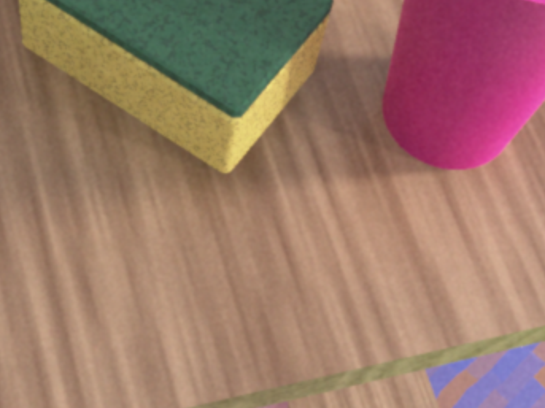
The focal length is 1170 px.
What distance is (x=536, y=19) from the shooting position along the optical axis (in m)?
0.317

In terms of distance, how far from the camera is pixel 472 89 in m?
0.353

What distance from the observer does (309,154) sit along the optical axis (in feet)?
1.294

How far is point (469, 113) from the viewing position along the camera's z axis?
364 mm

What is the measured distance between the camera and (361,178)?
39.3cm

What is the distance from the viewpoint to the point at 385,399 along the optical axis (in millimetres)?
666

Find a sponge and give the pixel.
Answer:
(172,19)

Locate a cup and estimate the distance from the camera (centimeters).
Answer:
[494, 29], 32.5 centimeters

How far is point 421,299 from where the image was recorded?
0.373 metres
